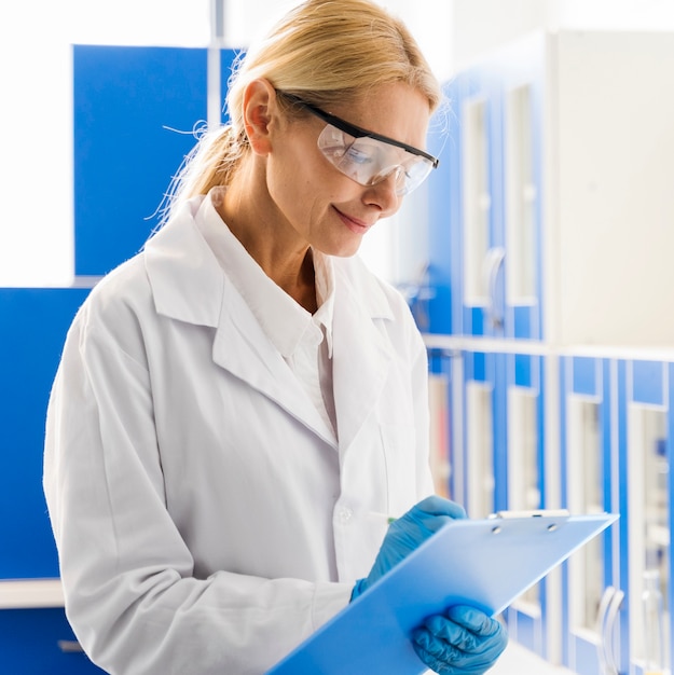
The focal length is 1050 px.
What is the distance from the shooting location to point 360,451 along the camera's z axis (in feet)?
4.24

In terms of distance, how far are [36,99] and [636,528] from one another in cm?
238

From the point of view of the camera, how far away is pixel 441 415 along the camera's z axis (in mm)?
3438

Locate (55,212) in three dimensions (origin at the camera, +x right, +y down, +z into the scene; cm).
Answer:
(-76, -34, 283)

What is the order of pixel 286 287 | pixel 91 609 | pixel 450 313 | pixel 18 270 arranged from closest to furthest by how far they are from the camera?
pixel 91 609, pixel 286 287, pixel 18 270, pixel 450 313

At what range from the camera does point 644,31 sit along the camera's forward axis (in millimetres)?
2711

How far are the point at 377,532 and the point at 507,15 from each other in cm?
328

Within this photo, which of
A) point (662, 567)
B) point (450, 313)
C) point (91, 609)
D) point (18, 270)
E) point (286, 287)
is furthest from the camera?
point (450, 313)

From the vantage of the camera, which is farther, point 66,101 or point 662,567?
point 66,101

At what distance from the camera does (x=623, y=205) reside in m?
2.71

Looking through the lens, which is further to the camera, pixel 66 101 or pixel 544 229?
pixel 66 101

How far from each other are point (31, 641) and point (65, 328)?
65cm

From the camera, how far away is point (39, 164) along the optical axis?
303 cm

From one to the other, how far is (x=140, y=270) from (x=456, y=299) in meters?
2.13

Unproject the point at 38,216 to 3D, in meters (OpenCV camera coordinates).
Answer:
(-0.78, -0.32, 2.74)

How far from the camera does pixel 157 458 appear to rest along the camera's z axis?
1.17 metres

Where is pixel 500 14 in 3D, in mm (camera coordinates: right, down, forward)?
(648, -1276, 4137)

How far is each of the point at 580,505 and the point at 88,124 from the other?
1.47m

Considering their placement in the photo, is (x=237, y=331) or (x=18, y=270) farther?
(x=18, y=270)

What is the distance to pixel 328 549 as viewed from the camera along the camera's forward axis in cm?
126

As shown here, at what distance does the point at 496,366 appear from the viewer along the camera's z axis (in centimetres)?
301

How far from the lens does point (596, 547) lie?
97.7 inches

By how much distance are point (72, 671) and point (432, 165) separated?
1414mm
